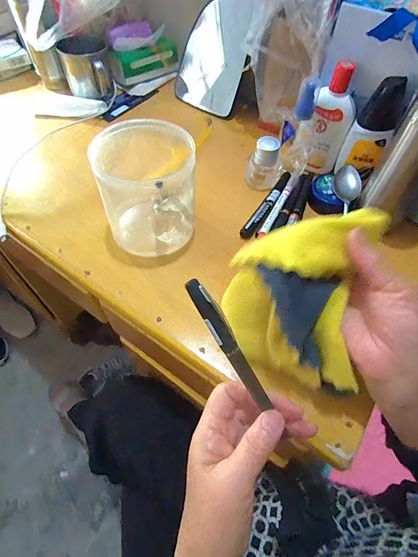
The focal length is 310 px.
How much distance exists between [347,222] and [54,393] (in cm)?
98.6

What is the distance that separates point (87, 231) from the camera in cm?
42.1

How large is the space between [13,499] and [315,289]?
1087 millimetres

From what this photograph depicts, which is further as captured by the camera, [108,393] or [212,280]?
[108,393]

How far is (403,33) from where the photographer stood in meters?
0.35

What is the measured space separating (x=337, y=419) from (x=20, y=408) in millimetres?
1052

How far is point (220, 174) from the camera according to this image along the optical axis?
0.50m

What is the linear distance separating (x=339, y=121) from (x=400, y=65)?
0.275 ft

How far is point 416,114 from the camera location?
1.060 feet

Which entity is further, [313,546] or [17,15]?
[17,15]

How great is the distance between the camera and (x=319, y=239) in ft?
0.86

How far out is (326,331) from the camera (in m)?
0.27

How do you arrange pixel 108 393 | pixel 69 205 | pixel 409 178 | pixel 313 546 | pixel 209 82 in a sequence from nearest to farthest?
pixel 313 546, pixel 409 178, pixel 69 205, pixel 108 393, pixel 209 82

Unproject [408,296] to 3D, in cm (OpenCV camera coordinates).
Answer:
(15.3, 1.4, 24.0)

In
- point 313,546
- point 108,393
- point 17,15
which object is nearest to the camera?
point 313,546

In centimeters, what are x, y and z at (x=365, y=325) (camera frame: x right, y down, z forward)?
(13.2, 4.0, 26.3)

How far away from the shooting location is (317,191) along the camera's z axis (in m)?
0.44

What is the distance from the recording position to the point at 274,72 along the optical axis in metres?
0.47

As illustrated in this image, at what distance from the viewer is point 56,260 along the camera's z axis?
1.306 ft

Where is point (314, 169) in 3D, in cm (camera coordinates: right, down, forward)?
(16.6, -17.2, 49.1)

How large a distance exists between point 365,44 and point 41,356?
3.825 ft

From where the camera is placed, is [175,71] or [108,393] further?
[108,393]

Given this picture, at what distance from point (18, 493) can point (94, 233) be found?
0.92 meters
